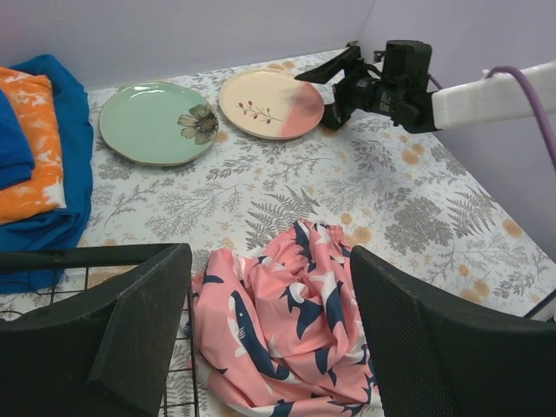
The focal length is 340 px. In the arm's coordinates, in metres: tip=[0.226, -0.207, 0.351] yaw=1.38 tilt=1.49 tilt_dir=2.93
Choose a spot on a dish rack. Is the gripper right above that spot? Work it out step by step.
Dish rack: pixel (80, 262)
Spot straight below the gripper: (208, 371)
Offset right in the picture ≈ -0.169 m
Offset up in the picture ≈ 0.114 m
Picture right, in the arm's axes = (cos(yaw), sin(yaw)) = (cos(1.38), sin(1.38)) = (0.190, 0.982)
Picture up, in the arm's axes = (-sin(yaw), cos(yaw)) = (-0.982, 0.190)
Move = offset right · picture right + offset up · picture up = -0.169 · (0.190, 0.982) + 0.114 · (-0.982, 0.190) = (-0.144, -0.144) m
New position = tip + move = (0.226, -0.207) + (-0.144, -0.144) = (0.082, -0.351) m
Distance to move = √((-0.144)² + (-0.144)²) = 0.204 m
Lined up (within 0.02 m)? 0.204 ≥ 0.02, so no
